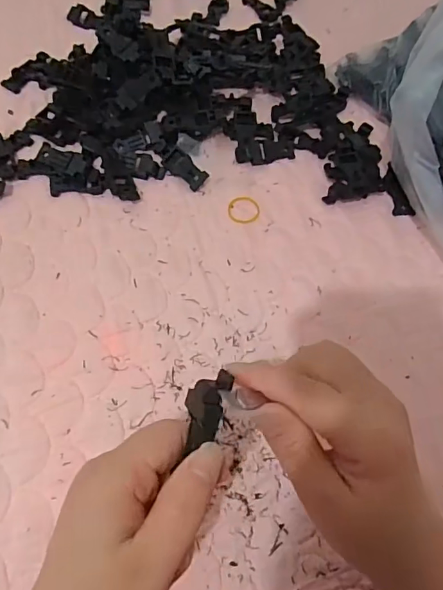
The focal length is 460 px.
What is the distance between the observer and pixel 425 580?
21.6 cm

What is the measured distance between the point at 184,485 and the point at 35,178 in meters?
0.32

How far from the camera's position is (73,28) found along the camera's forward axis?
525 mm

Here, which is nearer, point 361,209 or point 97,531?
point 97,531

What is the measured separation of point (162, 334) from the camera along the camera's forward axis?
0.34 meters

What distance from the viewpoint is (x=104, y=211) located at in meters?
0.40

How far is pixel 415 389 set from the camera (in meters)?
0.34

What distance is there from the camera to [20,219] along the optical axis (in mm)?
388

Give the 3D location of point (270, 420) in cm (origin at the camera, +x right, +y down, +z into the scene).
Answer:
(2.2, 5.6, 20.6)

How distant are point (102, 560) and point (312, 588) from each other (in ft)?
0.52

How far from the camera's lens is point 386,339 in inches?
14.12

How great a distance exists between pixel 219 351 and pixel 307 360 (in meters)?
0.12

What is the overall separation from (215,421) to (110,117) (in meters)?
0.33

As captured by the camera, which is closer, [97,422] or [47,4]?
[97,422]

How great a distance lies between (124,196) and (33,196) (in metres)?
0.08

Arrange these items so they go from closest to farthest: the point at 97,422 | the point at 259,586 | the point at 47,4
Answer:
the point at 259,586, the point at 97,422, the point at 47,4

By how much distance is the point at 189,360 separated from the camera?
0.34 meters

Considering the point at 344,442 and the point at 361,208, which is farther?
the point at 361,208

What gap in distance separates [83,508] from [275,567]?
0.15 m

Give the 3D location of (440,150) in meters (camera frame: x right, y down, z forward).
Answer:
(0.201, -0.133, 0.426)

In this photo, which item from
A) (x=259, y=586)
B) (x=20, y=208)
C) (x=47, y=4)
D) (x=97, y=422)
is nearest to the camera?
(x=259, y=586)

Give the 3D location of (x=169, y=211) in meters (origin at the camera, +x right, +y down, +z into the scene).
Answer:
(-0.045, -0.073, 0.402)

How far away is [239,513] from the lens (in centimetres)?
29.2
